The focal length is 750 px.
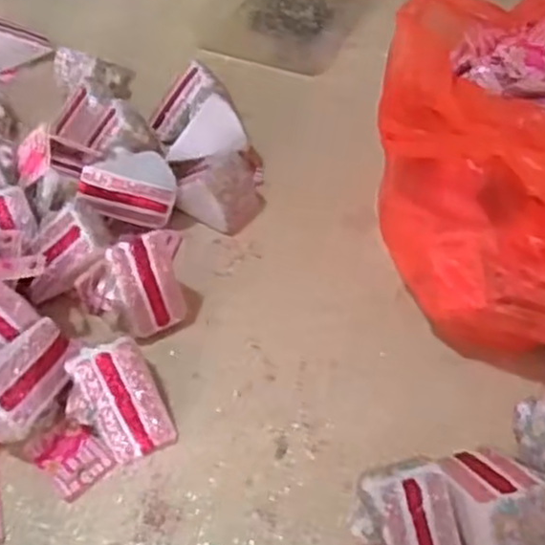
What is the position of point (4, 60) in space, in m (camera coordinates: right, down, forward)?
(-0.350, -0.278, 0.987)

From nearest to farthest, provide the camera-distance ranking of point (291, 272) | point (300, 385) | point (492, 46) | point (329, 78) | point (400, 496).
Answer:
point (400, 496) → point (300, 385) → point (291, 272) → point (492, 46) → point (329, 78)

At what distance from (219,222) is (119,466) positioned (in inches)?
10.27

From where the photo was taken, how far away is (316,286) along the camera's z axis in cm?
70.3

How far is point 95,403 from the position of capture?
0.589 m

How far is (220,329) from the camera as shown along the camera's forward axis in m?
0.672

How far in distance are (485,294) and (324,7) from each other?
0.596 meters

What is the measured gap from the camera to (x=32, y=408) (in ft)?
1.946

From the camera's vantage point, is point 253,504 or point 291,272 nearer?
point 253,504

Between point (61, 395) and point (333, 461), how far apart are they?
225mm

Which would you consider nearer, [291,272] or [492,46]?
[291,272]

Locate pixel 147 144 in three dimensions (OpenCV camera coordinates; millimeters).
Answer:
(-135, -139, 814)

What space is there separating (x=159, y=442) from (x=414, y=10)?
1.659 ft

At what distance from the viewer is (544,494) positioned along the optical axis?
1.571ft

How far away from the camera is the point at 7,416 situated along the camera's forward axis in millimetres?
575

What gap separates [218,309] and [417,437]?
8.52 inches

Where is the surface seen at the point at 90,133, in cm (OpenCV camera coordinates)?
(-20.0, -15.3, 82.7)

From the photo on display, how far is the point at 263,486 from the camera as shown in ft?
1.873

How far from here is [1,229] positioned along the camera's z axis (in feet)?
2.320

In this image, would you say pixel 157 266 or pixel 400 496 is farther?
pixel 157 266

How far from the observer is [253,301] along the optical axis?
2.284 feet

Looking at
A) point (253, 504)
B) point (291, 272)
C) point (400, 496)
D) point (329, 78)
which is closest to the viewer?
point (400, 496)

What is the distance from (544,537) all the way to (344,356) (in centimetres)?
22.1
